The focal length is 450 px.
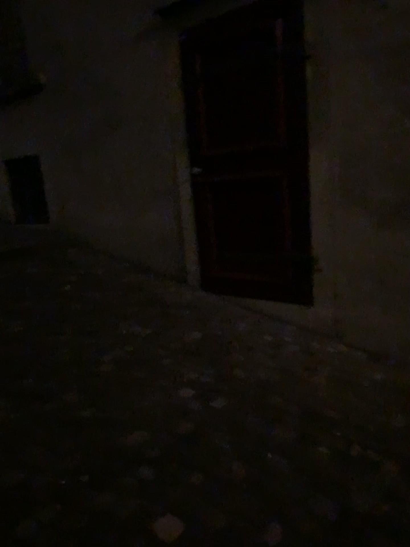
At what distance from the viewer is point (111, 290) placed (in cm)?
355

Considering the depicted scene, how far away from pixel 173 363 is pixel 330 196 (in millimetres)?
1410

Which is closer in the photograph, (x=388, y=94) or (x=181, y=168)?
(x=388, y=94)

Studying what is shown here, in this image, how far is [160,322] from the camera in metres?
3.07

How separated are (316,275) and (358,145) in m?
0.86

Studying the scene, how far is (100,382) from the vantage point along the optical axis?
2.31m

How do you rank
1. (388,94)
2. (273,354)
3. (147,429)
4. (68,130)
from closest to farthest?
(147,429), (388,94), (273,354), (68,130)

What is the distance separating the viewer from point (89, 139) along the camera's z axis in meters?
4.20

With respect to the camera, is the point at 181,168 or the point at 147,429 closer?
the point at 147,429

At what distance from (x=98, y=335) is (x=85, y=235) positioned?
78.1 inches

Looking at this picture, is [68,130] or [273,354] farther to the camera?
[68,130]

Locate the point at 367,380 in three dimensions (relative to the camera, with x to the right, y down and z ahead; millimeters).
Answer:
(924, 639, 2521)

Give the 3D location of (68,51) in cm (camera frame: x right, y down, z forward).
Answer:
(-126, -201, 414)

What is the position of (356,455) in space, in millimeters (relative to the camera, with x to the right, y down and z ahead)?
(677, 832, 1976)

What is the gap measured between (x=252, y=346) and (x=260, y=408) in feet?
2.10

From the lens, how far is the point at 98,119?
4.06m

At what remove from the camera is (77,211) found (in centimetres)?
458

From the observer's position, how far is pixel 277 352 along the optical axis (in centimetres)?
279

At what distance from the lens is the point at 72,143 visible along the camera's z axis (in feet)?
14.4

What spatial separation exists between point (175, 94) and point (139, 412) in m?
2.40

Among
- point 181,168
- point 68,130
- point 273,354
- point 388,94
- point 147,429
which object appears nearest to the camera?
point 147,429

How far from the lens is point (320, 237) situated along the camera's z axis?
289cm

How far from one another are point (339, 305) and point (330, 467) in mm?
1223
